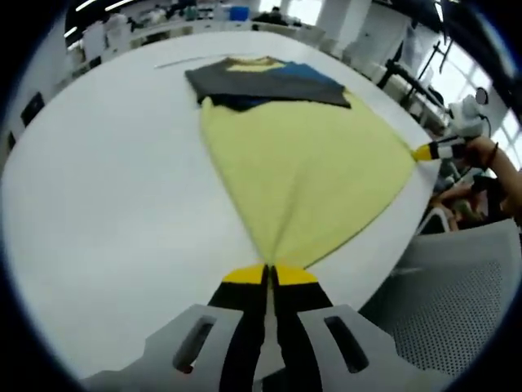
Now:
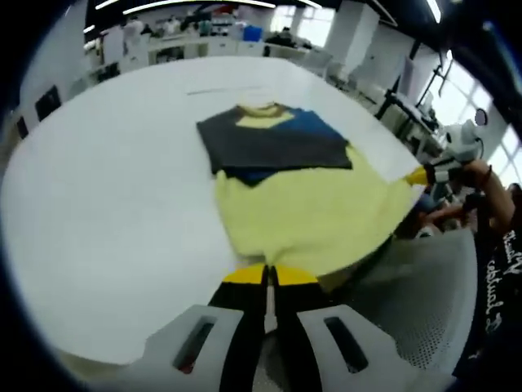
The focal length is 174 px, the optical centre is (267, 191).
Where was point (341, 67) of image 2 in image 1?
[334, 43]
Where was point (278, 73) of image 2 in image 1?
[266, 42]
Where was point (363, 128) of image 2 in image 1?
[368, 94]
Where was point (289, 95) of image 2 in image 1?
[278, 58]
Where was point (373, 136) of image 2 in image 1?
[380, 104]
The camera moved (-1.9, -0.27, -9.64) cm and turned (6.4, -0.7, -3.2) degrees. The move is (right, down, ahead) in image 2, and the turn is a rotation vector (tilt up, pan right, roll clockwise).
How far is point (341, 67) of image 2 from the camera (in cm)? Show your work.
Match in image 1: (334, 43)
Lens distortion: too large to triangulate
Depth ≈ 290.7 cm
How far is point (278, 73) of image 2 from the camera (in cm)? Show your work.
Match in image 1: (266, 42)
Lens distortion: too large to triangulate
Depth ≈ 68.7 cm
